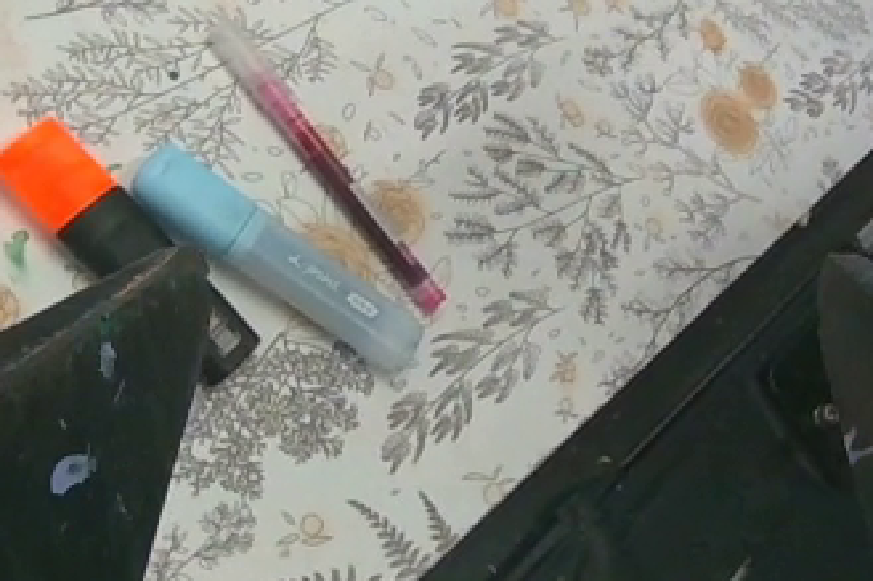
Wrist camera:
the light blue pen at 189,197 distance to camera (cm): 36.0
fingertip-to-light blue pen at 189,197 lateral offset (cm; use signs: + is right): -11.4
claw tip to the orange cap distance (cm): 24.6
